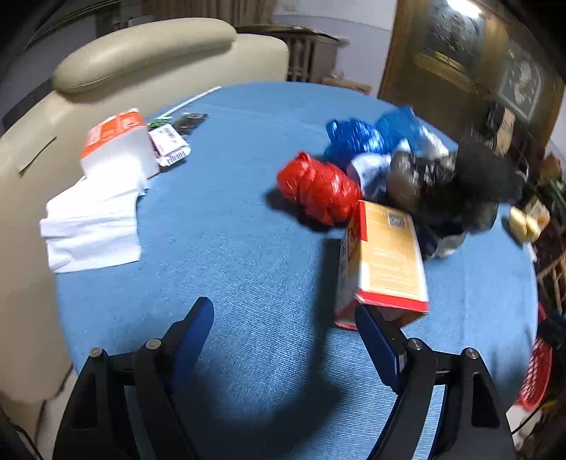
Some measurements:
> Where in the image do you see a red bag ball, and how far from the camera (in centimetres)?
(318, 191), 16.9 cm
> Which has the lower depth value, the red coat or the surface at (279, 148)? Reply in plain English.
I don't see any red coat in this image.
> The surface at (197, 295) is how far from the camera? Reply in plain English.
Maybe 14.8 cm.
> I'm trying to figure out if the surface at (271, 73) or the blue table at (230, 276) is closer to the camera. Which? Reply in plain English.
Looks like the blue table at (230, 276).
